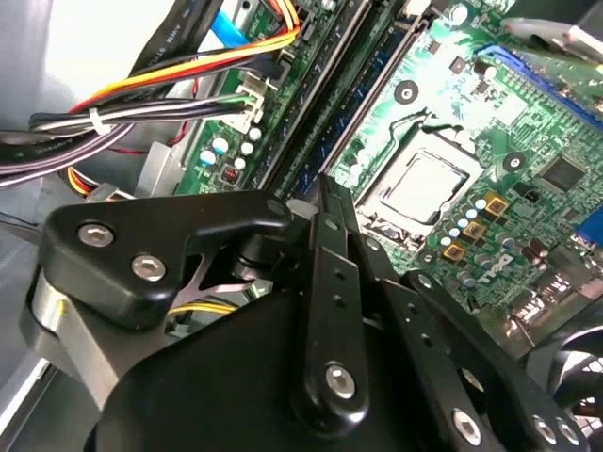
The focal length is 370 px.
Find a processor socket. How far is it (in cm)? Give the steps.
Location: (430, 171)
Endpoints: (388, 222), (455, 143)
Span in the image = sqrt((455 - 388)**2 + (222 - 143)**2) = 104 px
Physical span ~ 5.5 cm
Depth = focal length * physical span / span in the image = 370 * 5.5 / 104 = 19.6 cm
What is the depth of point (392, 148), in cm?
19.5
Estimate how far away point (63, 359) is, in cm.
7.9
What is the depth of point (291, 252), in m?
0.12
